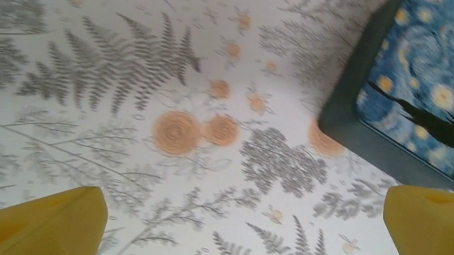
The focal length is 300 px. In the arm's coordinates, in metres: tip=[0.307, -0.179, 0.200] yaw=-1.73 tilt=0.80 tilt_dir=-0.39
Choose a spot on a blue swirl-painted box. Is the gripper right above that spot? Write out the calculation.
Blue swirl-painted box: at (412, 105)
Going straight down, the gripper lands at: (207, 191)
Error right in the image ≈ 0.155 m
Error up in the image ≈ 0.064 m
Image right, in the arm's axes = (cos(yaw), sin(yaw)) = (cos(-1.73), sin(-1.73)) = (-0.159, -0.987)
Image up, in the arm's axes = (-sin(yaw), cos(yaw)) = (0.987, -0.159)
Move = error right × image right + error up × image up = 0.155 × (-0.159, -0.987) + 0.064 × (0.987, -0.159) = (0.039, -0.163) m
Target = tip + move = (0.307, -0.179) + (0.039, -0.163) = (0.346, -0.342) m
Length of the move = √(0.039² + (-0.163)²) = 0.168 m
Lined up (within 0.02 m)? 0.168 ≥ 0.02, so no
